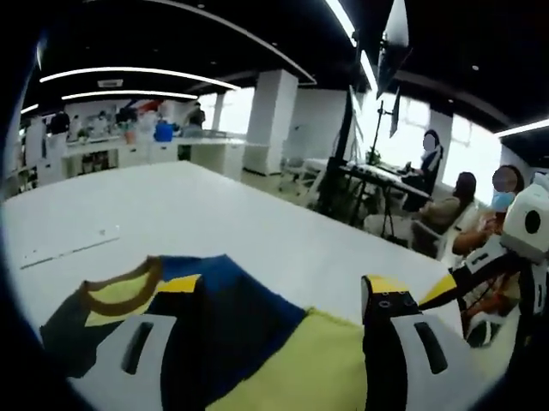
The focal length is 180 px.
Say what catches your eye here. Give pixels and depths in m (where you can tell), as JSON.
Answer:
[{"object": "thin pale strip", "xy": [67, 253]}, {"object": "garment", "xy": [248, 335], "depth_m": 0.147}, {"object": "white table", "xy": [198, 214], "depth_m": 0.381}]

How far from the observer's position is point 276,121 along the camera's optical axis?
3857 mm

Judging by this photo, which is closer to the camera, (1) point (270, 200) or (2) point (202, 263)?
(2) point (202, 263)

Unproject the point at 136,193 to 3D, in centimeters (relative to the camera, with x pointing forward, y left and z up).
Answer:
(40.9, 42.3, 2.5)

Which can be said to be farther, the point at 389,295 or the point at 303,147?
the point at 303,147

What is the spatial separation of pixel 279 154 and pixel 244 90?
91.96 inches

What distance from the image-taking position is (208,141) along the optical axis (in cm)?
259.8

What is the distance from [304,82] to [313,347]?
5353 mm

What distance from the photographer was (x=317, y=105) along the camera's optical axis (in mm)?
4181

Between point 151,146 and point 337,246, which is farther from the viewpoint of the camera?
point 151,146

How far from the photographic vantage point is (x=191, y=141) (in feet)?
7.841

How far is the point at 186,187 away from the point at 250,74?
15.537ft

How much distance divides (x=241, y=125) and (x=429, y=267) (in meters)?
5.146

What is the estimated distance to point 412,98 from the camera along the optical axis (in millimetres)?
2816

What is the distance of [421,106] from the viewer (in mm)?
2754

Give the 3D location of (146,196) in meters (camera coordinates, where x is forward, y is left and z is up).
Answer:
(0.404, 0.376, 0.014)

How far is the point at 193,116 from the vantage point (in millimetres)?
3435

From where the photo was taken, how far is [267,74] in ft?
11.924
